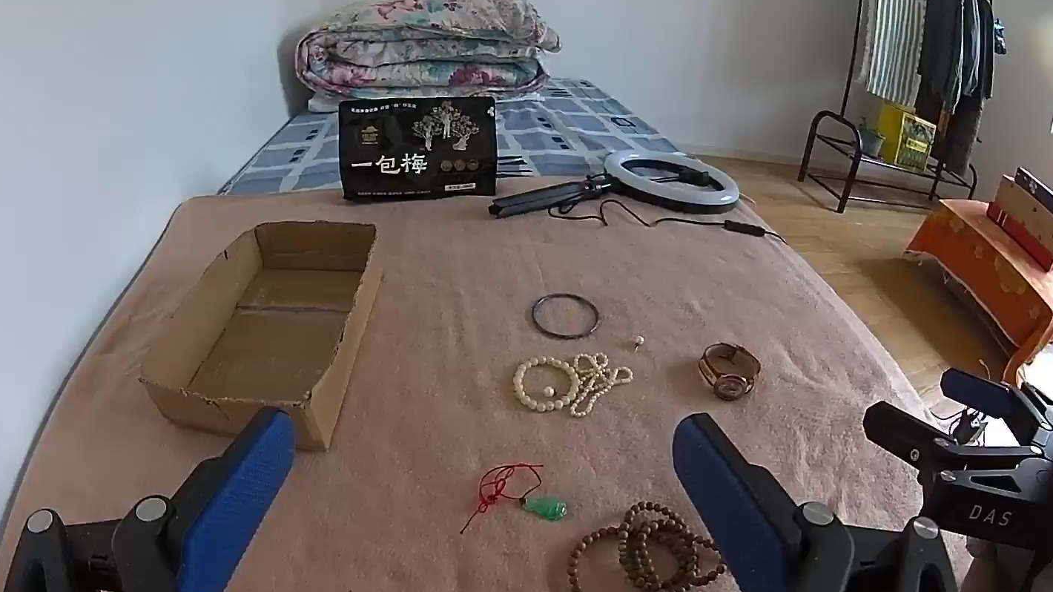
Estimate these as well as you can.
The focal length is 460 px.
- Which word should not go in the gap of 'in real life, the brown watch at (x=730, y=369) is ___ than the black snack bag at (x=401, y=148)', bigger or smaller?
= bigger
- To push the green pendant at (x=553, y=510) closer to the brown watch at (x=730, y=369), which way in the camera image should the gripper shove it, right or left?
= right
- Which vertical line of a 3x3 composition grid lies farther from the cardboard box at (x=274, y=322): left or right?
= right
